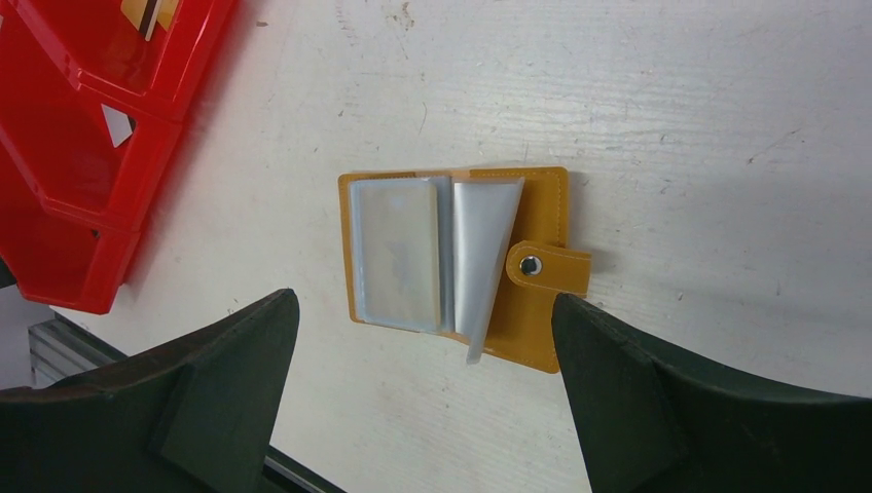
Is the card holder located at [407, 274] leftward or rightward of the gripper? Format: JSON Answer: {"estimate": "left"}
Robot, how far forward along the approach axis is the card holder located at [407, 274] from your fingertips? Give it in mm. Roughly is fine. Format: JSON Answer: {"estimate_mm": 82}
